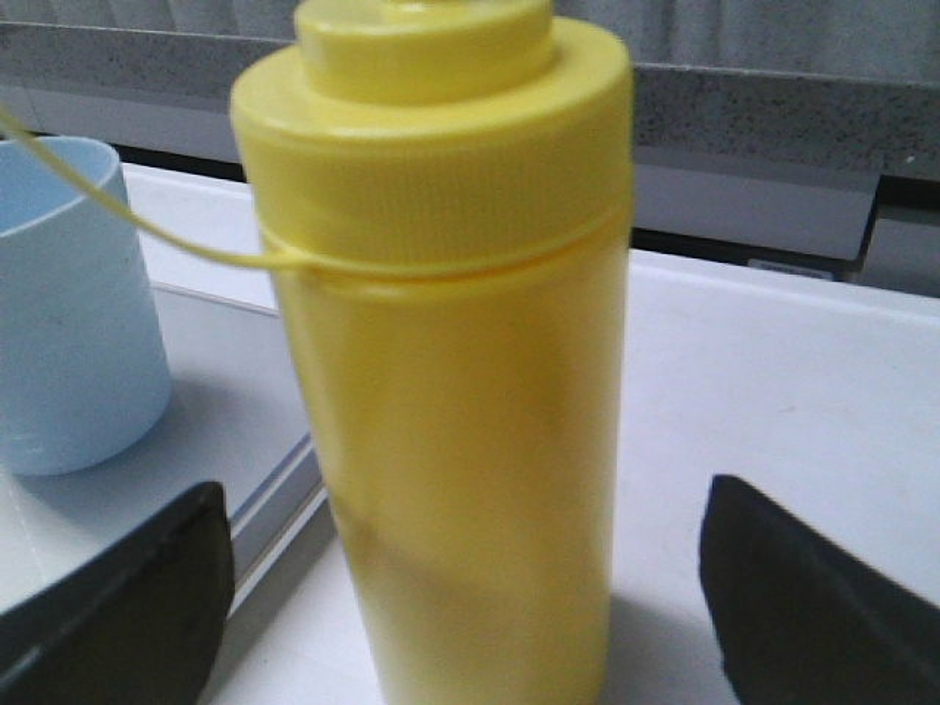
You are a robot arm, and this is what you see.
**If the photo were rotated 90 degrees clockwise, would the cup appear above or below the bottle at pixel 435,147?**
Above

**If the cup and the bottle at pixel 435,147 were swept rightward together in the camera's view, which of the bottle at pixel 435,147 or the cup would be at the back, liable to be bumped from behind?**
The cup

